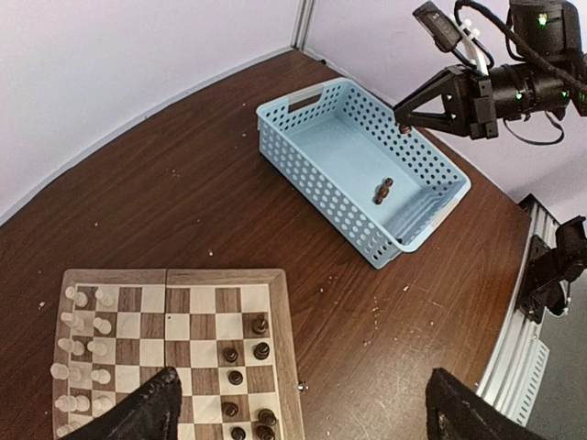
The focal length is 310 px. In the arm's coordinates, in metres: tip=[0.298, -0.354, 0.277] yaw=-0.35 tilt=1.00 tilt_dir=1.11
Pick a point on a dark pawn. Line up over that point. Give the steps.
Dark pawn: at (261, 348)
Spot straight below the gripper: (264, 398)
Error right in the image ≈ -0.007 m
Error up in the image ≈ 0.049 m
Image right, in the arm's axes = (cos(yaw), sin(yaw)) = (cos(-0.35), sin(-0.35)) = (0.939, -0.343)
Image up, in the arm's axes = (-sin(yaw), cos(yaw)) = (0.343, 0.939)
Move = error right * image right + error up * image up = -0.007 * (0.939, -0.343) + 0.049 * (0.343, 0.939) = (0.010, 0.048) m
Target = tip + move = (0.298, -0.354) + (0.010, 0.048) = (0.308, -0.306) m
Length of the move = sqrt(0.010^2 + 0.048^2) = 0.049 m
Already lined up (within 0.02 m)? 0.049 >= 0.02, so no
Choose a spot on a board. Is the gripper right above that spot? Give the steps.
Board: at (174, 318)
Spot straight below the gripper: (264, 398)
Error right in the image ≈ -0.106 m
Error up in the image ≈ 0.077 m
Image right, in the arm's axes = (cos(yaw), sin(yaw)) = (cos(-0.35), sin(-0.35)) = (0.939, -0.343)
Image up, in the arm's axes = (-sin(yaw), cos(yaw)) = (0.343, 0.939)
Move = error right * image right + error up * image up = -0.106 * (0.939, -0.343) + 0.077 * (0.343, 0.939) = (-0.073, 0.109) m
Target = tip + move = (0.298, -0.354) + (-0.073, 0.109) = (0.225, -0.245) m
Length of the move = sqrt((-0.073)^2 + 0.109^2) = 0.131 m
Lined up (within 0.02 m)? 0.131 >= 0.02, so no
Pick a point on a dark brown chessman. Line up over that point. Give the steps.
Dark brown chessman: at (383, 190)
Spot straight below the gripper: (264, 398)
Error right in the image ≈ 0.168 m
Error up in the image ≈ 0.302 m
Image right, in the arm's axes = (cos(yaw), sin(yaw)) = (cos(-0.35), sin(-0.35)) = (0.939, -0.343)
Image up, in the arm's axes = (-sin(yaw), cos(yaw)) = (0.343, 0.939)
Move = error right * image right + error up * image up = 0.168 * (0.939, -0.343) + 0.302 * (0.343, 0.939) = (0.261, 0.226) m
Target = tip + move = (0.298, -0.354) + (0.261, 0.226) = (0.559, -0.128) m
Length of the move = sqrt(0.261^2 + 0.226^2) = 0.345 m
Already lined up (within 0.02 m)? 0.345 >= 0.02, so no
